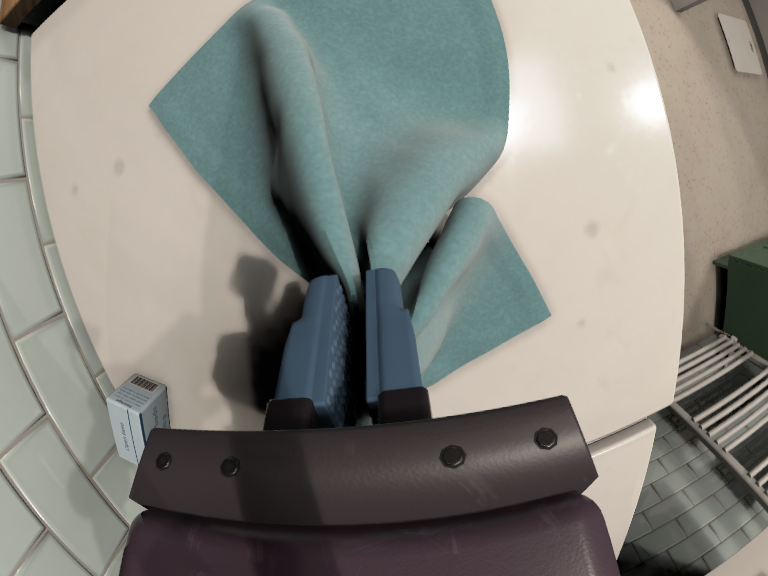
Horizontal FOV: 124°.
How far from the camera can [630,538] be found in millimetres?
604

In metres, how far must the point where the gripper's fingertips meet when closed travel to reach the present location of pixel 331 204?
0.044

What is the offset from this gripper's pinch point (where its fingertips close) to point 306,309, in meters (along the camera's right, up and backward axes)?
(-0.015, 0.003, 0.025)

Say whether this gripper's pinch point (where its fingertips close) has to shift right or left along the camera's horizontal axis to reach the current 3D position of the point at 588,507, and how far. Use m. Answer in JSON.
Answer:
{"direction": "right", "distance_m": 0.043}

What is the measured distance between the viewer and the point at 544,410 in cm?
6.1

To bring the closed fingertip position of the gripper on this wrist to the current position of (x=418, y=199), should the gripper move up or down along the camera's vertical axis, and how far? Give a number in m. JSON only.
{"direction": "up", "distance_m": 0.049}

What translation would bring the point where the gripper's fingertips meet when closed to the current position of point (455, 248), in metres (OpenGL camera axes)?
(0.043, 0.028, -0.038)

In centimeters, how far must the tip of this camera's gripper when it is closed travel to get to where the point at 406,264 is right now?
2.9

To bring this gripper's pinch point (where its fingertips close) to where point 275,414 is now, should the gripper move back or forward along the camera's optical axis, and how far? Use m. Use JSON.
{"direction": "back", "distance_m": 0.056}

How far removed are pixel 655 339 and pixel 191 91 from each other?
1.439 feet

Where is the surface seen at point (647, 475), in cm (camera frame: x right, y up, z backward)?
(80.5, -57.3, -76.0)

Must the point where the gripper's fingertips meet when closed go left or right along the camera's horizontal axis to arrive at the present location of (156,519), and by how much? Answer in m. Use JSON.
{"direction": "left", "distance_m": 0.037}

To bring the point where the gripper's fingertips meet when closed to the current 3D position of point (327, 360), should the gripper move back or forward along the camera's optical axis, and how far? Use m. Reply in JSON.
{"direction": "back", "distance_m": 0.042}

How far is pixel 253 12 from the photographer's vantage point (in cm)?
17.6

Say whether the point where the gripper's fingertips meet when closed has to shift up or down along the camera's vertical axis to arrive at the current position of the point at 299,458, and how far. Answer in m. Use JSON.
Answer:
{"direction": "down", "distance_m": 0.023}

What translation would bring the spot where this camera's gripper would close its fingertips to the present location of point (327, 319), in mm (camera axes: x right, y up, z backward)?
(-8, 0, 29)

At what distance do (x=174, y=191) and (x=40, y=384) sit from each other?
0.229 meters

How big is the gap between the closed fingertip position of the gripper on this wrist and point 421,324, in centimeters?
3.4

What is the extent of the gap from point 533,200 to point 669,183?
0.448 ft

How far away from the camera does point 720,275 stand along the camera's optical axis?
109.6 centimetres
